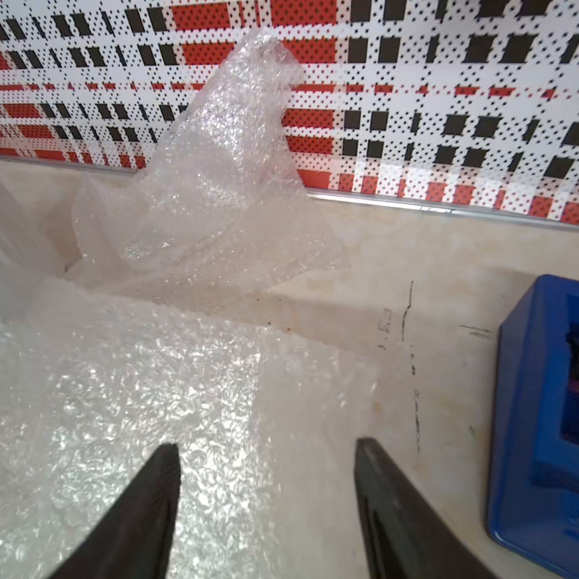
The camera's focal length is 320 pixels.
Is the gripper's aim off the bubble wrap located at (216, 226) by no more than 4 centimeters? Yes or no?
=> No
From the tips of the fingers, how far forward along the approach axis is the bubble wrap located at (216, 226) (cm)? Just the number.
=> 31.0
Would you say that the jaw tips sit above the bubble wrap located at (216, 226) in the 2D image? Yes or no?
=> No
